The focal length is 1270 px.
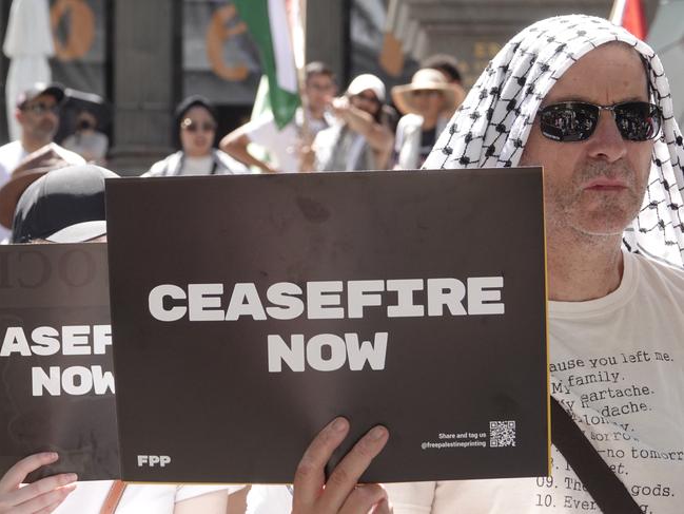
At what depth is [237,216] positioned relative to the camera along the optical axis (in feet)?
5.96

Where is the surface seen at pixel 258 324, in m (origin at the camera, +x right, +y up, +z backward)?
(-0.12, -0.10, -1.81)

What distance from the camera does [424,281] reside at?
180 cm

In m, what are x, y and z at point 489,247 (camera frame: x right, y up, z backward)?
(0.21, 0.01, -1.80)

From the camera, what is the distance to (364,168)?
8.11 metres

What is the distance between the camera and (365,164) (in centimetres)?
823

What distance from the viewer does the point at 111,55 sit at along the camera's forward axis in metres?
18.2

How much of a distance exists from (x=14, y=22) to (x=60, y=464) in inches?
398

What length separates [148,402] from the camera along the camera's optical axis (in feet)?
6.02

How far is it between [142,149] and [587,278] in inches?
604

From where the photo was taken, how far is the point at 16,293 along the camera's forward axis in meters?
2.01

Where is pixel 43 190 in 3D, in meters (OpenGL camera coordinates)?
(-0.63, 0.14, -2.68)

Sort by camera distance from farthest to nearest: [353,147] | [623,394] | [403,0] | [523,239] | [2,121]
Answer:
[2,121] > [403,0] > [353,147] > [623,394] > [523,239]

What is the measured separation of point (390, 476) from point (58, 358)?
0.58 meters

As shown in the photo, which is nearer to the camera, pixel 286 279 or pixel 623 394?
pixel 286 279

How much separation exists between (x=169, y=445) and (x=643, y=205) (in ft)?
4.67

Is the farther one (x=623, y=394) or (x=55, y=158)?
(x=55, y=158)

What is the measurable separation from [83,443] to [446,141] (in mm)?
1062

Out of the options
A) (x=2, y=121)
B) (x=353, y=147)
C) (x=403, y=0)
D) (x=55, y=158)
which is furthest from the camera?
(x=2, y=121)

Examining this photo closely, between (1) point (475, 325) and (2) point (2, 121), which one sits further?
(2) point (2, 121)

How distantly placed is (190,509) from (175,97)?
15991 millimetres

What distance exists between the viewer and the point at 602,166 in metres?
2.48

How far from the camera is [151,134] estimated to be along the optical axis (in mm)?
17608
